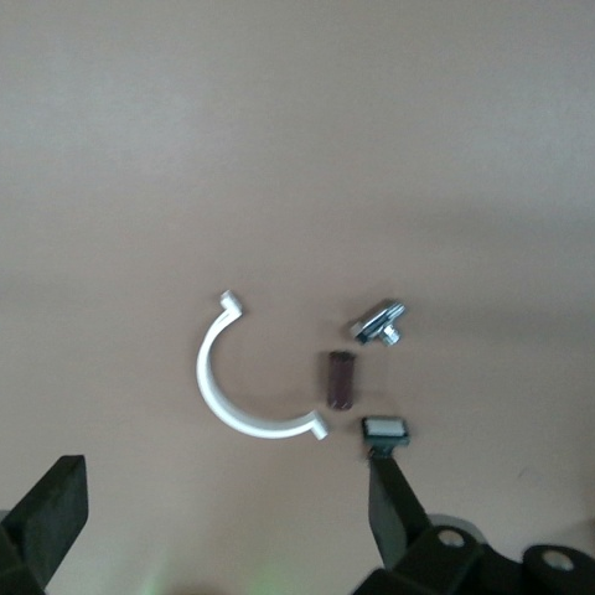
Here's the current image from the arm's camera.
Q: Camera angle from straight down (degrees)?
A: approximately 16°
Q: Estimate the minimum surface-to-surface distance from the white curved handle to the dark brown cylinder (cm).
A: approximately 1.8 centimetres
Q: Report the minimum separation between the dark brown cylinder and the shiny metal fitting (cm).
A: approximately 1.7 centimetres
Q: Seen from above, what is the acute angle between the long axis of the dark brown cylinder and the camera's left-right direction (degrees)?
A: approximately 88°
